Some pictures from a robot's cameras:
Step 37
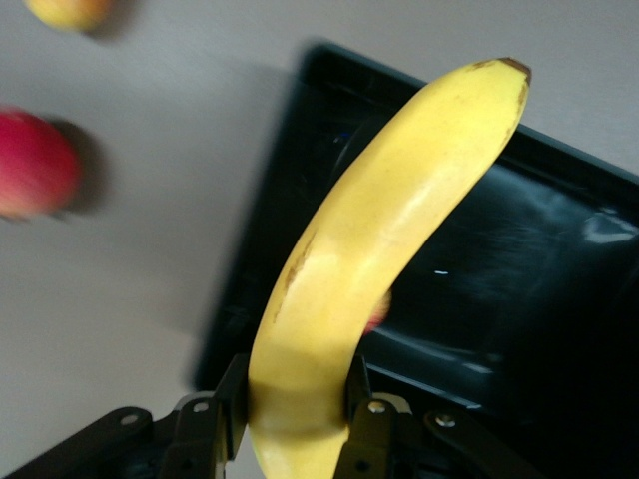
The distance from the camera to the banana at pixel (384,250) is 117 mm.
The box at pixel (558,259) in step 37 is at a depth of 326 mm.
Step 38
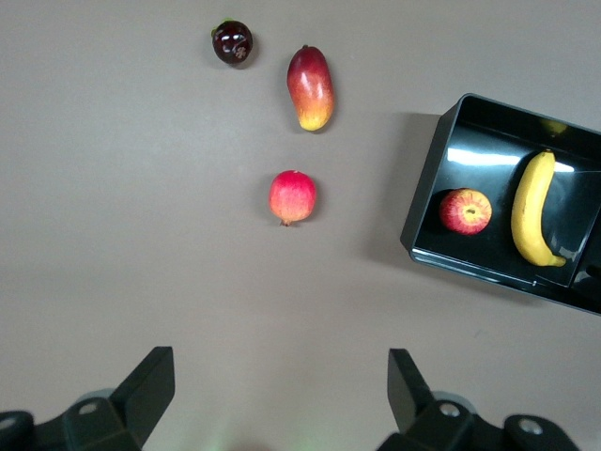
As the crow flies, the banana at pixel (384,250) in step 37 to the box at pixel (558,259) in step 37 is 277 mm.
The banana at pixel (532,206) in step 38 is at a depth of 563 mm.
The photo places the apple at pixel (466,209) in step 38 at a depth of 535 mm.
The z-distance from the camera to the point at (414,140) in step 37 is 114 mm.
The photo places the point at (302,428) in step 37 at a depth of 134 mm.
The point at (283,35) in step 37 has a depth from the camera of 290 mm.
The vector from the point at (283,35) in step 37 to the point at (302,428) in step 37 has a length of 272 mm.
